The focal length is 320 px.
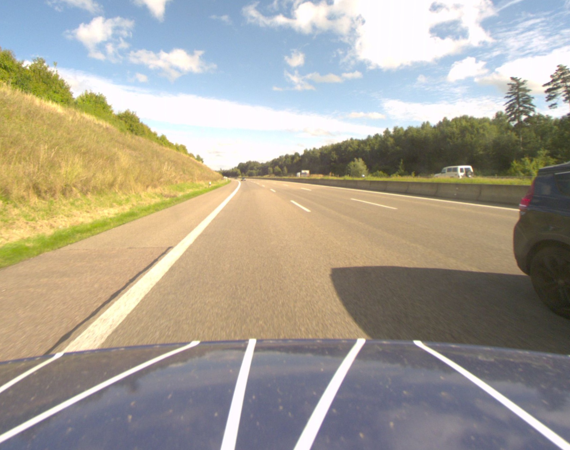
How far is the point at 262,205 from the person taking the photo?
17.4 metres

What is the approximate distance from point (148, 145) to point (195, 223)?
147 feet

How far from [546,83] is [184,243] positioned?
92150 millimetres

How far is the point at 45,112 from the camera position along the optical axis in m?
24.2

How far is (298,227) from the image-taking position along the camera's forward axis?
10.1 metres

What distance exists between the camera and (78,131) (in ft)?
86.1

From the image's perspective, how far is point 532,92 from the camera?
78.5 metres

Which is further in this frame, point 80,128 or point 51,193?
point 80,128

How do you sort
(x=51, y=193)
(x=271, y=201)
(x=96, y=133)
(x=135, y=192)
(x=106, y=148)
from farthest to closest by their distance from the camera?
(x=96, y=133), (x=106, y=148), (x=135, y=192), (x=271, y=201), (x=51, y=193)

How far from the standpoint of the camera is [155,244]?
8004mm

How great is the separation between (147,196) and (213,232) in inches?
605

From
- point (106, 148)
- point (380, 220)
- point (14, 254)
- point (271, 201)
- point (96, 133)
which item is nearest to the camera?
point (14, 254)

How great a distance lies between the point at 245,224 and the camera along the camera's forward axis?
11.0 metres

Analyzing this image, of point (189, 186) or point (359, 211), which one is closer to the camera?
point (359, 211)

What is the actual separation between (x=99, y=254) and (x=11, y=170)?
365 inches

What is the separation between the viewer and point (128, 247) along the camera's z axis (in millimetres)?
7739

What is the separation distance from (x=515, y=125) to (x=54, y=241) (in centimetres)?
9684

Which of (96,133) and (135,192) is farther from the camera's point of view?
(96,133)

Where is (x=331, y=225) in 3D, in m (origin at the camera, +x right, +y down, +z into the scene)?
(1.40, -0.07, 10.54)

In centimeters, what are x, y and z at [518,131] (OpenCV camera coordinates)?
(5550, -2301, 8092)

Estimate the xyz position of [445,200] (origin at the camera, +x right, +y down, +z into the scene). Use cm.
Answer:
(261, -44, 561)

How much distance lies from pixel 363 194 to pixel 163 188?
17571 millimetres

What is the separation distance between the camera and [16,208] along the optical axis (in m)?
10.2
